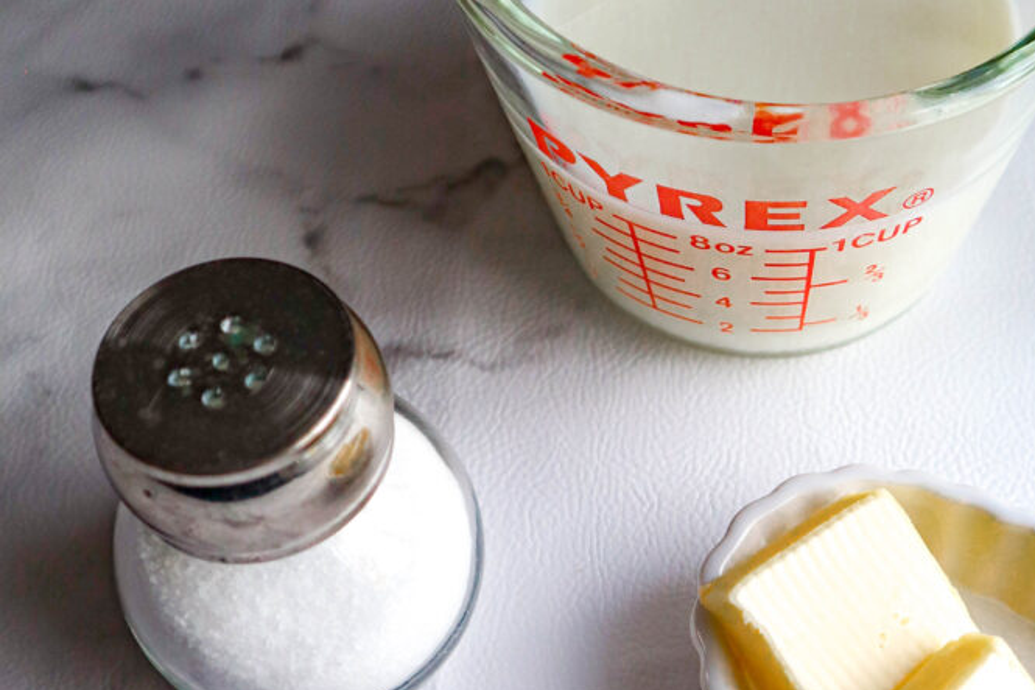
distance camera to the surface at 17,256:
426mm
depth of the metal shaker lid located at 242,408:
315mm
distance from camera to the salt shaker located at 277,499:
319mm
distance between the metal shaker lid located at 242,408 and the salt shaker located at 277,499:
14mm
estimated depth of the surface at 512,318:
418mm
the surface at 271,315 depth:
325mm
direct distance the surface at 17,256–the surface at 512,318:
94mm
